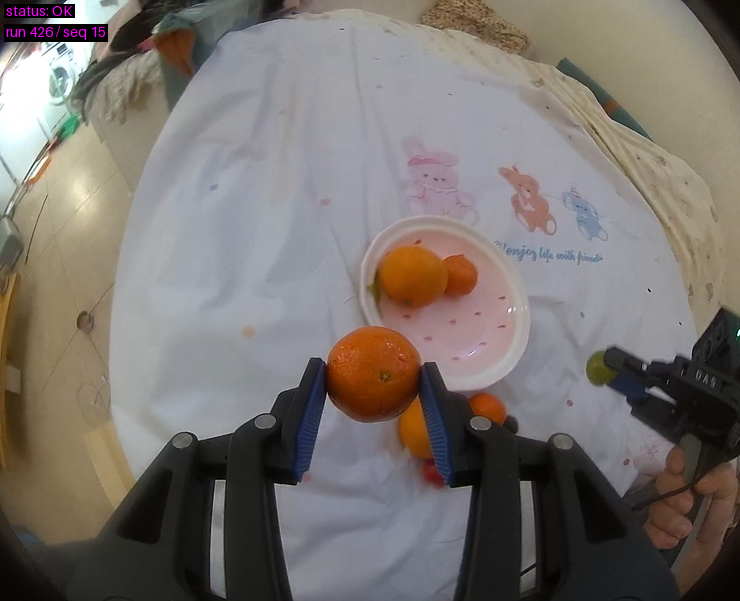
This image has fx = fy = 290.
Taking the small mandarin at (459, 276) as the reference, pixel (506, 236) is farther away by 0.069 metres.
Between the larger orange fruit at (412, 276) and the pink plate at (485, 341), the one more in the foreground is the larger orange fruit.
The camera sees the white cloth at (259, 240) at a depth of 0.257 metres.
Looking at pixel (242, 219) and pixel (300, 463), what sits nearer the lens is pixel (300, 463).
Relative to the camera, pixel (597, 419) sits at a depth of 0.269 metres.
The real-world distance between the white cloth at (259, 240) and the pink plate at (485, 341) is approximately 0.259 metres.
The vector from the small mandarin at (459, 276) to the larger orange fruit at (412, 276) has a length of 0.068 metres.
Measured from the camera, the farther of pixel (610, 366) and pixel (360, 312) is pixel (360, 312).
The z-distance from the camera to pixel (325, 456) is 0.199 metres.
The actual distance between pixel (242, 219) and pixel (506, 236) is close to 0.331 metres.
